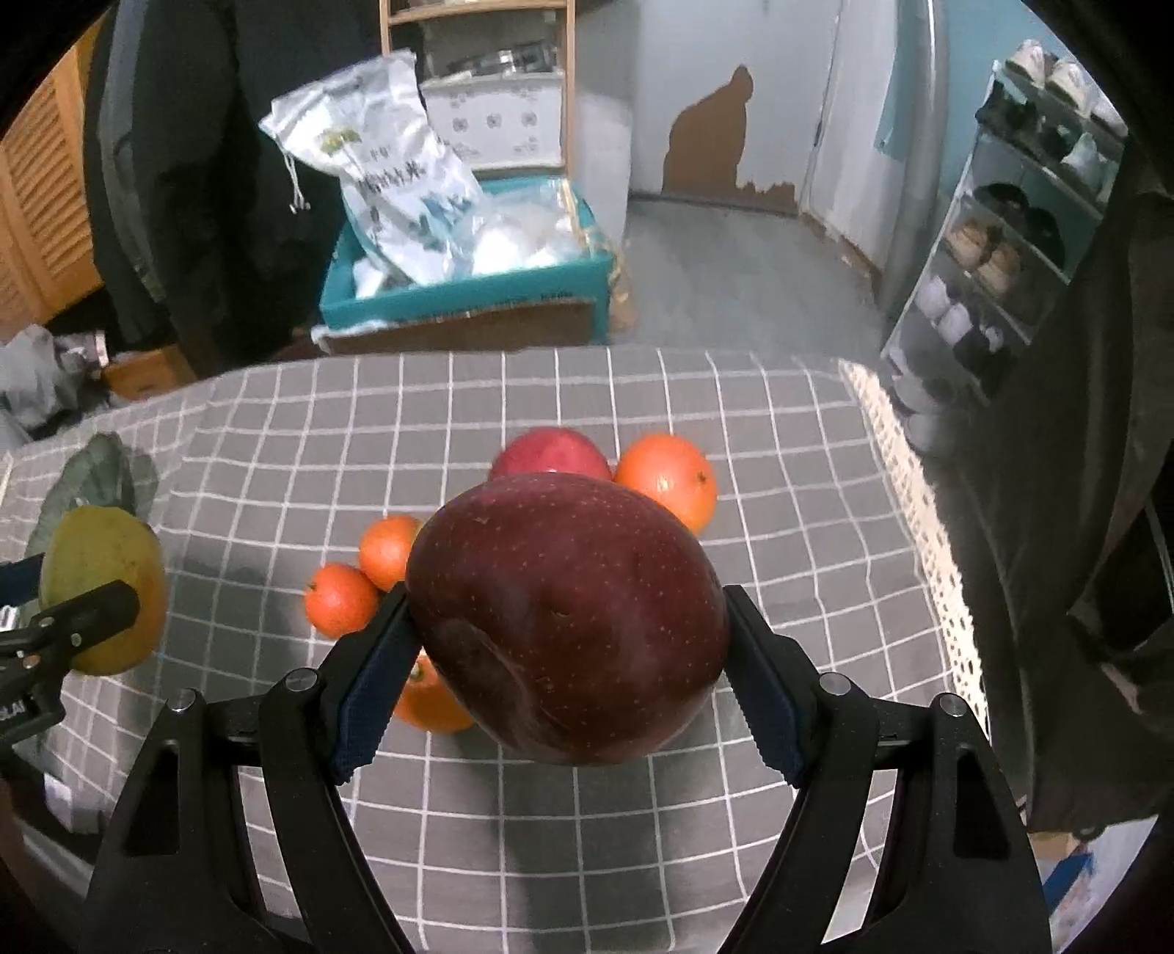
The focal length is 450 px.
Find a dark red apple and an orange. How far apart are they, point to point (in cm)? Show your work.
Dark red apple: at (569, 607), depth ≈ 7.8 cm
Orange: at (666, 468), depth ≈ 25.0 cm
Offset across the image ≈ 6.1 cm
Depth offset = 25.0 - 7.8 = 17.2 cm
Total distance = √(offset across the image² + depth offset²) = √(6.1² + 17.2²) = 18.2 cm
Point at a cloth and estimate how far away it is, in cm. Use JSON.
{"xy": [234, 263], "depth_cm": 49.7}
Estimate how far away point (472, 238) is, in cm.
49.3
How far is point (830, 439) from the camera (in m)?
0.307
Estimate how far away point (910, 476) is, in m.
0.278
